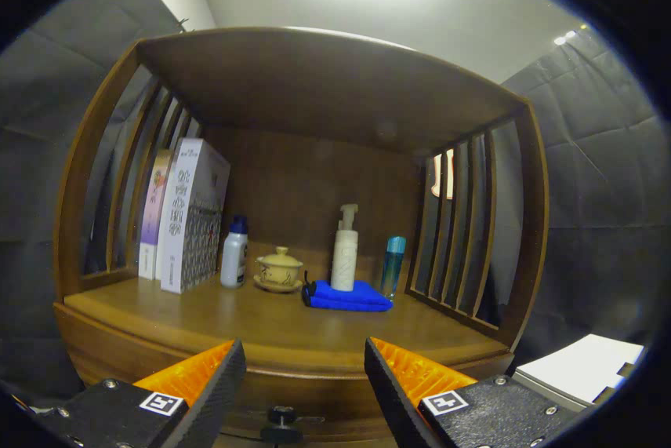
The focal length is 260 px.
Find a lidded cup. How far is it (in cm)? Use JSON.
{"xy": [279, 268], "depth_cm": 40.4}
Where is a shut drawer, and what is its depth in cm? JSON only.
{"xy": [297, 404], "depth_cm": 17.4}
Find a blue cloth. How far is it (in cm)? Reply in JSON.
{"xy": [346, 296], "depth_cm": 37.3}
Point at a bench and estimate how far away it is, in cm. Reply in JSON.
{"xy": [281, 325], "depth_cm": 28.0}
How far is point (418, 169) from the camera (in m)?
0.533
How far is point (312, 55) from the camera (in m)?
0.231
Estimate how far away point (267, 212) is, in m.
0.516
